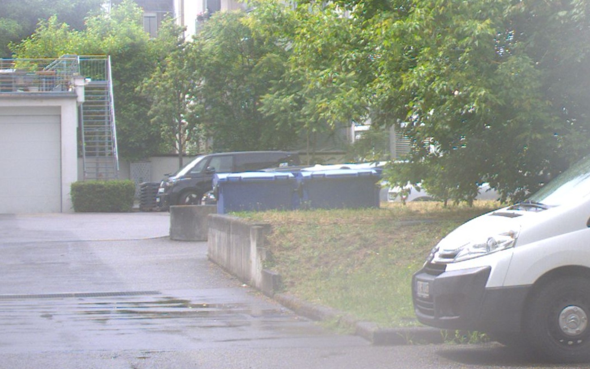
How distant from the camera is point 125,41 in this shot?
250 feet

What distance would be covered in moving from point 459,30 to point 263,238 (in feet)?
13.6

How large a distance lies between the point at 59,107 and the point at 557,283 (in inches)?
2062

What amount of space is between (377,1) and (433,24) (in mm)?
4485

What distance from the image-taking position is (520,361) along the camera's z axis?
1427 centimetres

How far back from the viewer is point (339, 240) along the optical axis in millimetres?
23414

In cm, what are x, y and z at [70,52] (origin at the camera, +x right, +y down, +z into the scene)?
(-900, -524, 7820)

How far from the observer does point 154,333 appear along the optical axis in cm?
1698

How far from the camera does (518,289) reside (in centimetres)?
1422

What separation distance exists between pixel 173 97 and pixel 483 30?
166 ft

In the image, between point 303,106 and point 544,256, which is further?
point 303,106

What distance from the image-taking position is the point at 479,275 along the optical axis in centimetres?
1436

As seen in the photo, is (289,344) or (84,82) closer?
(289,344)

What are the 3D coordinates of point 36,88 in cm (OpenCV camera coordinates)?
(-862, -318, 6511)

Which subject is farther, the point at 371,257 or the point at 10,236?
the point at 10,236

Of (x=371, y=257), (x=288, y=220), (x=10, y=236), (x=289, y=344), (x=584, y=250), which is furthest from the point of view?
(x=10, y=236)

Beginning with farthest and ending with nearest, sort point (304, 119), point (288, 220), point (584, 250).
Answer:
point (304, 119)
point (288, 220)
point (584, 250)

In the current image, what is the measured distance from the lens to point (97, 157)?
76.7 m

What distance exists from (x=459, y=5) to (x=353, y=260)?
3184 mm

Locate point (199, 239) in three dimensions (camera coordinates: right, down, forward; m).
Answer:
(-1.68, 0.95, 34.23)

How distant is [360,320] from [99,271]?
9560 millimetres

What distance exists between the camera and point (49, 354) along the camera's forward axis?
15.1 meters

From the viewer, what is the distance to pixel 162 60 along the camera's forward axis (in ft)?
254
